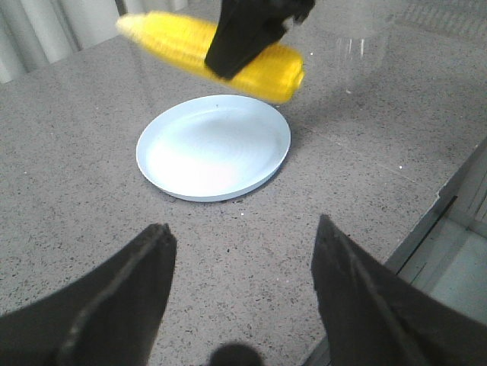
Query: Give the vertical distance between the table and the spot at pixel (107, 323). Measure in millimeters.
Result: 227
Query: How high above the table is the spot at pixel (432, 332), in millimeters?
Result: 230
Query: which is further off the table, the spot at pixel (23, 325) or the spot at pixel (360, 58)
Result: spot at pixel (23, 325)
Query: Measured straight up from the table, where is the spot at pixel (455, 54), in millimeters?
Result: 0
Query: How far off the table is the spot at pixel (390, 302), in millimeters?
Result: 225
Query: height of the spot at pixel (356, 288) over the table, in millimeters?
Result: 215
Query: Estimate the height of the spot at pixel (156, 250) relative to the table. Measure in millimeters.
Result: 214
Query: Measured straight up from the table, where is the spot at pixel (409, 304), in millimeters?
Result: 225
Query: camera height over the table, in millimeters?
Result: 299
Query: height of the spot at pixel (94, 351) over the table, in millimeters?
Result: 228
